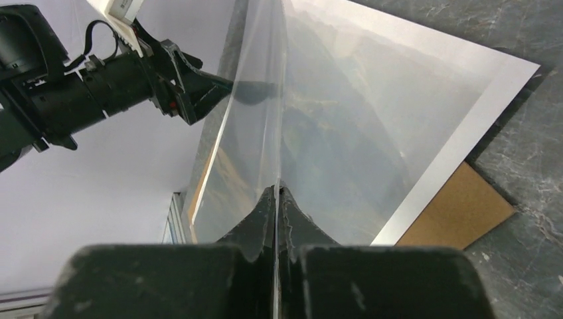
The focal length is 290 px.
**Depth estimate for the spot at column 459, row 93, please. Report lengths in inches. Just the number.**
5.7

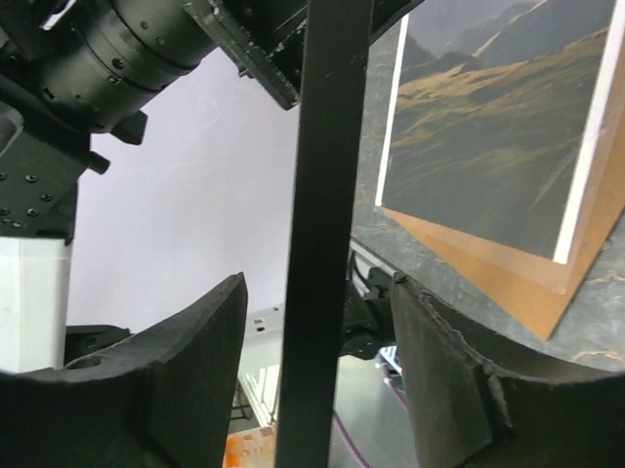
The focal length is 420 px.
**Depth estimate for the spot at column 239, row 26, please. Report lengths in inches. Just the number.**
6.1

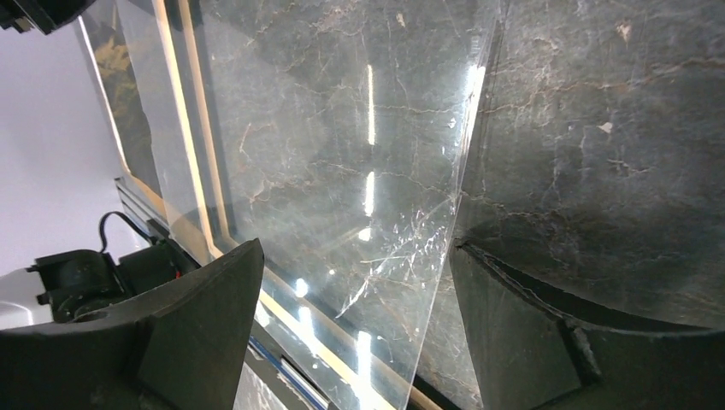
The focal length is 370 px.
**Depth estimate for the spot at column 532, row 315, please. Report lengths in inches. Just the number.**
3.2

